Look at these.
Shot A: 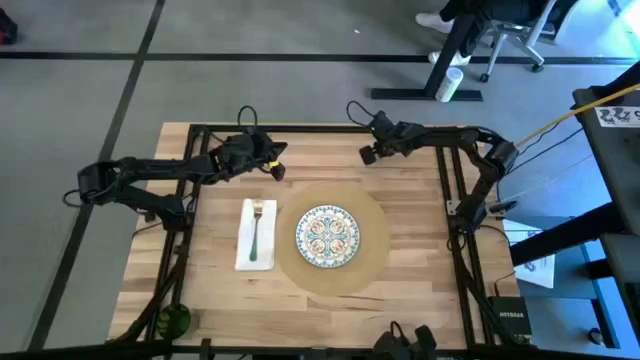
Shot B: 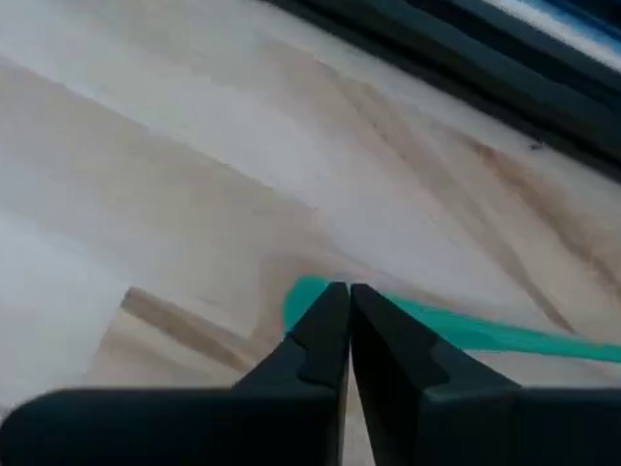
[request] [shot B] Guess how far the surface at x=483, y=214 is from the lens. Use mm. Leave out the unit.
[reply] 137
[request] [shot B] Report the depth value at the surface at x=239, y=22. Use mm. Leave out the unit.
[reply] 136
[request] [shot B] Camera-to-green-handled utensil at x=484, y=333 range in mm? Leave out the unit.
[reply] 134
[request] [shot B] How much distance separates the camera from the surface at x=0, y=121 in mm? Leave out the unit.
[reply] 127
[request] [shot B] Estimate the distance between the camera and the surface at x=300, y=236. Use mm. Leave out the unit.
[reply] 131
